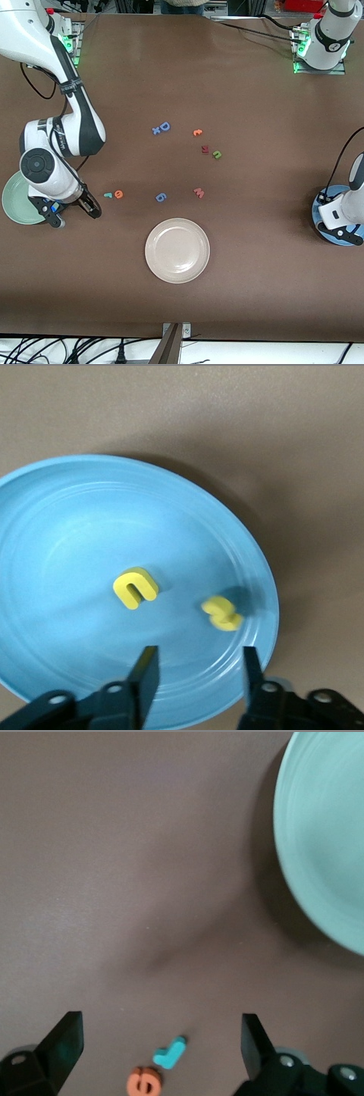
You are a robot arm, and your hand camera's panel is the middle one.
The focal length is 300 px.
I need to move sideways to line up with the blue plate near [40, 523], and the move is 9.4 cm left.
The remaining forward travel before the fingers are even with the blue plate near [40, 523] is 1.5 cm.
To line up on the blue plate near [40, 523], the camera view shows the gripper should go up.
